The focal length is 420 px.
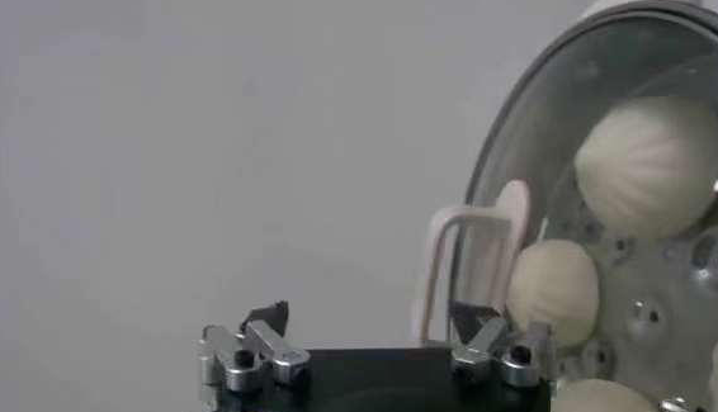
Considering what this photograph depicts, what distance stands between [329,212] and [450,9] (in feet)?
1.032

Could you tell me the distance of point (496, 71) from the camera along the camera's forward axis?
563 millimetres

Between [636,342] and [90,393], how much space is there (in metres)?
0.636

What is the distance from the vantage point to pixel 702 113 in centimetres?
21.4

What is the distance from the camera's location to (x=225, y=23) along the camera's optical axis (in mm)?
537

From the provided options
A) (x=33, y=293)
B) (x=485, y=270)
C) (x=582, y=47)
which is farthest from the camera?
(x=33, y=293)

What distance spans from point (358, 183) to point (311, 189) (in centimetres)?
6.2

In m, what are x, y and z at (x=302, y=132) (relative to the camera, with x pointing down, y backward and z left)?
(-0.096, -0.544, 0.074)

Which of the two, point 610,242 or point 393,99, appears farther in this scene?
point 393,99

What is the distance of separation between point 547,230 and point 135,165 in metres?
0.496

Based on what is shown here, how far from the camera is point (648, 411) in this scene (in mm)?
224

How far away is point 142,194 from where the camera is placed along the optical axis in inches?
21.36

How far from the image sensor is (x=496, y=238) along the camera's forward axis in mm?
332

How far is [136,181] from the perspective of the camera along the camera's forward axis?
54.2cm

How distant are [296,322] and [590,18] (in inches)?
18.27

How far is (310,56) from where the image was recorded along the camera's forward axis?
0.543 m

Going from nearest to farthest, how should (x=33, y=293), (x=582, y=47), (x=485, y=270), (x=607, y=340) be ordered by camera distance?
(x=582, y=47), (x=607, y=340), (x=485, y=270), (x=33, y=293)

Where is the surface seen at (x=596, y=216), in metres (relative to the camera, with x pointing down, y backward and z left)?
(0.006, -0.255, -0.144)

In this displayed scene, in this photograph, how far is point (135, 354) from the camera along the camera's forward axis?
1.803 ft

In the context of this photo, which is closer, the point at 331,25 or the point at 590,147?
the point at 590,147

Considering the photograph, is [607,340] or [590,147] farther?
[607,340]

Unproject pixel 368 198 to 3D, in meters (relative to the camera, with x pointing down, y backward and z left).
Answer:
(-0.010, -0.550, -0.012)

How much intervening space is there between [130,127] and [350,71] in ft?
0.982
